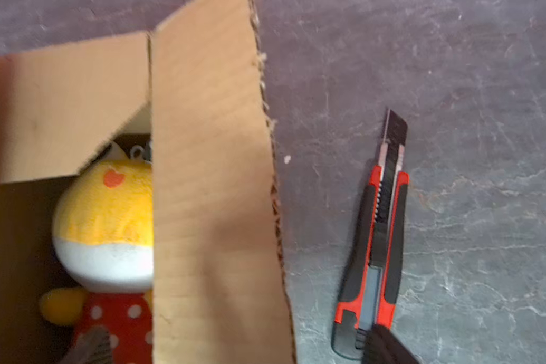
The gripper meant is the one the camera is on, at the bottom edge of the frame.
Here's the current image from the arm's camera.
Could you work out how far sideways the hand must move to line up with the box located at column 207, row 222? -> 0.7 centimeters to the left
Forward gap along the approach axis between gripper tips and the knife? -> about 15.1 centimeters
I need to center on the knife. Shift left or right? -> right
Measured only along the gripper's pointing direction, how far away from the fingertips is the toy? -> about 12.4 centimeters
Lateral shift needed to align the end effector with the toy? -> 7.6 centimeters to the left
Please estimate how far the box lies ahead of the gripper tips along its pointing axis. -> about 4.5 centimeters
